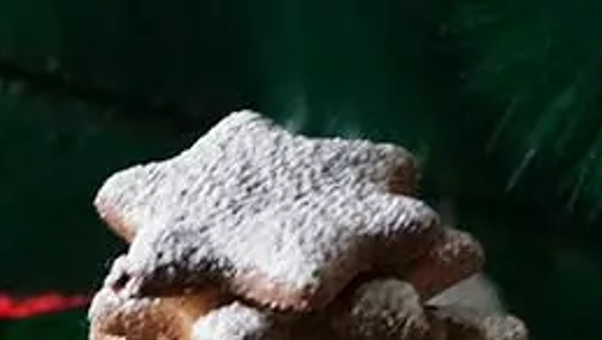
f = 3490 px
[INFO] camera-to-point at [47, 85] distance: 635 millimetres
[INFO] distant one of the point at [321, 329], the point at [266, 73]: the point at [266, 73]
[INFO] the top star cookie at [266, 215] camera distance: 463 millimetres
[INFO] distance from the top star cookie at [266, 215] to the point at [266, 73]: 169 millimetres
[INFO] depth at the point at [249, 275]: 455 millimetres
